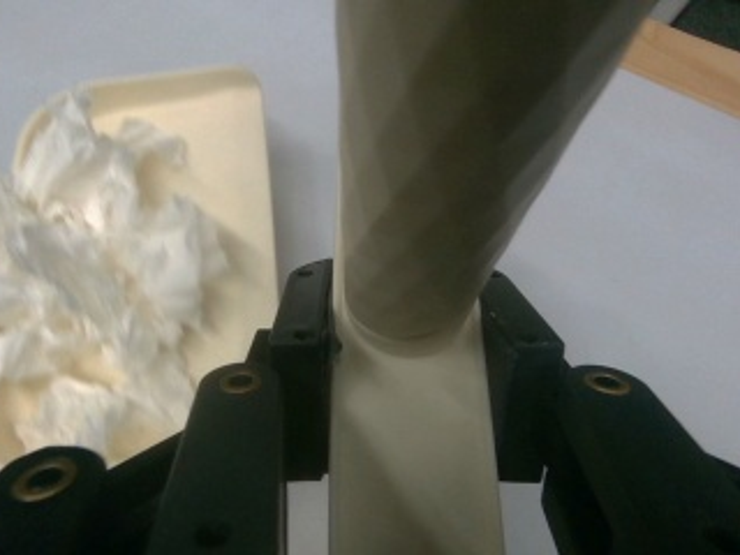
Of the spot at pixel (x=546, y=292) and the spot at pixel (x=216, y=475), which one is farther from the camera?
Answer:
My answer is the spot at pixel (x=546, y=292).
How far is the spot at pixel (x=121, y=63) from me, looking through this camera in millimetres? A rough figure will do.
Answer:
The depth is 306 mm.
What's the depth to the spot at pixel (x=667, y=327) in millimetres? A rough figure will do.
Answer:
Maybe 236 mm.
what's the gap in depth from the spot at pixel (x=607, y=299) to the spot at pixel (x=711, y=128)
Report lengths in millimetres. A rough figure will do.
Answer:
By about 60 mm.
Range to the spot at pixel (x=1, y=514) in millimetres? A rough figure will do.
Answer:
51 mm.
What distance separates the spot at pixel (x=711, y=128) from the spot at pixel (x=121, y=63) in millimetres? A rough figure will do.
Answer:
Somewhere around 357 mm.
